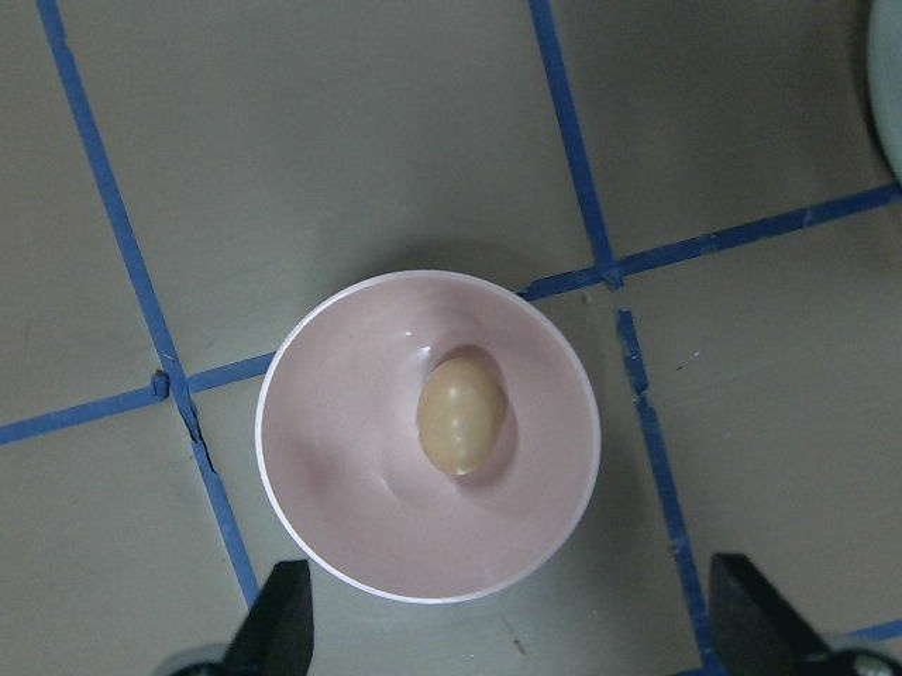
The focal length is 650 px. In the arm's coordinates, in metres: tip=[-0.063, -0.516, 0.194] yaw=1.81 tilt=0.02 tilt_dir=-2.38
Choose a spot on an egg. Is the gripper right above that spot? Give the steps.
Egg: pixel (461, 407)
Where the gripper would land: (485, 428)
Error right in the picture ≈ -0.011 m
Error up in the picture ≈ 0.010 m
Picture right, in the arm's axes = (cos(yaw), sin(yaw)) = (cos(1.81), sin(1.81)) = (-0.237, 0.972)
Picture up, in the arm's axes = (-sin(yaw), cos(yaw)) = (-0.972, -0.237)
Move = error right * picture right + error up * picture up = -0.011 * (-0.237, 0.972) + 0.010 * (-0.972, -0.237) = (-0.007, -0.013) m
New position = tip + move = (-0.063, -0.516) + (-0.007, -0.013) = (-0.070, -0.529) m
Distance to move = sqrt((-0.007)^2 + (-0.013)^2) = 0.015 m
Lined up (within 0.02 m)? 0.015 < 0.02, so yes
